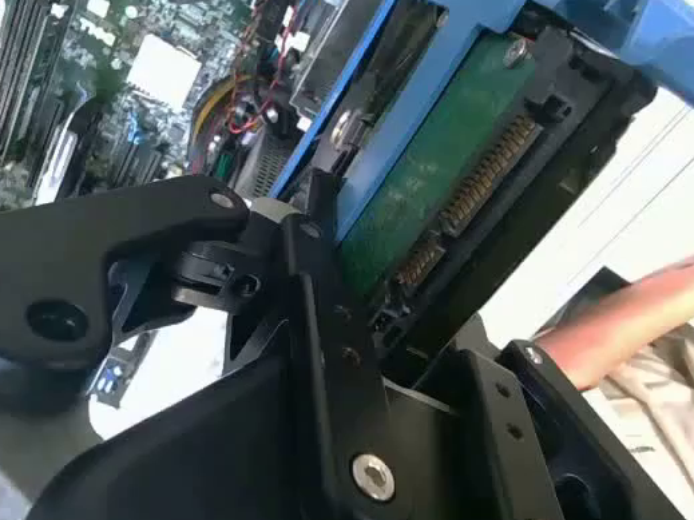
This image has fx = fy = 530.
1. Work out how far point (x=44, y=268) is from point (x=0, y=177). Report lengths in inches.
The real-world distance between point (x=44, y=268) and point (x=0, y=177) is approximately 17.7 inches.
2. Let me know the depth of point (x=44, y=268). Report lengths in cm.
The depth of point (x=44, y=268) is 7.2 centimeters.
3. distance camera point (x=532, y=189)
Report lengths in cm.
The camera sees point (x=532, y=189) at a depth of 9.7 centimeters.
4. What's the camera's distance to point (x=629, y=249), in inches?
Point (x=629, y=249) is at a depth of 25.1 inches.
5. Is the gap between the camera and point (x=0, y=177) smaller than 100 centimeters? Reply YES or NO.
YES
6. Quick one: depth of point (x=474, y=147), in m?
From the viewpoint of this photo, point (x=474, y=147) is 0.099 meters away.
